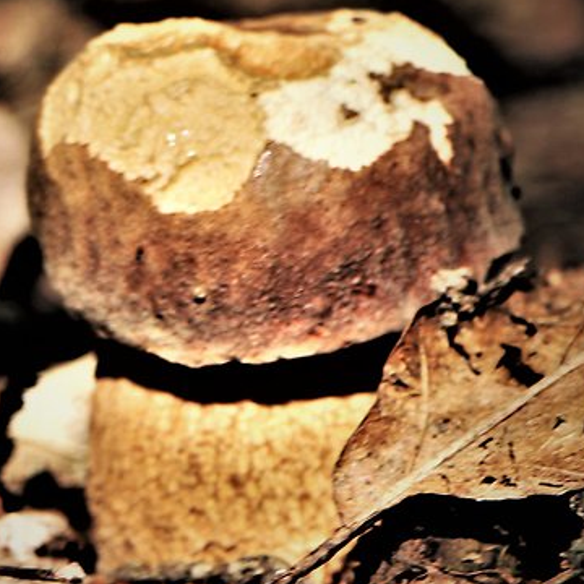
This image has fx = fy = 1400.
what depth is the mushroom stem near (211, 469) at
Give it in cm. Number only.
14.7
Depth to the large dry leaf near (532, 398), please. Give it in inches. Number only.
5.2
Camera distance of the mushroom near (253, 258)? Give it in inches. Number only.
5.5
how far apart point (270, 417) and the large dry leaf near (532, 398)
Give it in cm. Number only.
2.8
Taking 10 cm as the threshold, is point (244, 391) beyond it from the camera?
Yes
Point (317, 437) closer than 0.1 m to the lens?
No
